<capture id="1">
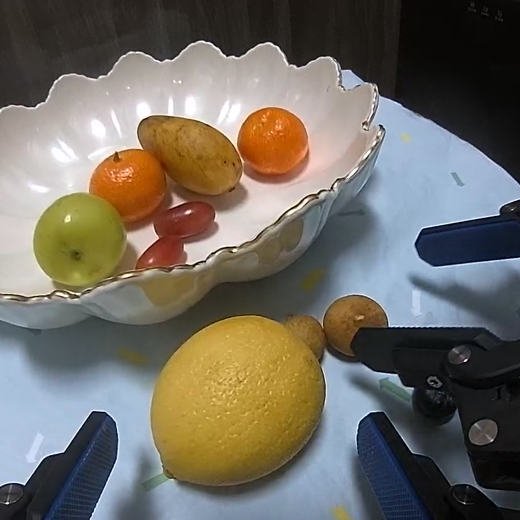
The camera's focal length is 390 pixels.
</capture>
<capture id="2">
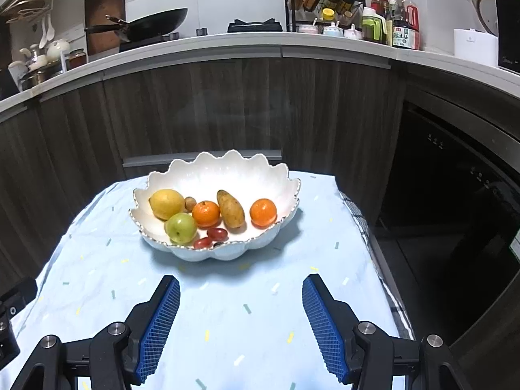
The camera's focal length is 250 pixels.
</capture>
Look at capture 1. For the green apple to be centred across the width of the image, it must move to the right.
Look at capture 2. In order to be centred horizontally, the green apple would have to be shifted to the right.
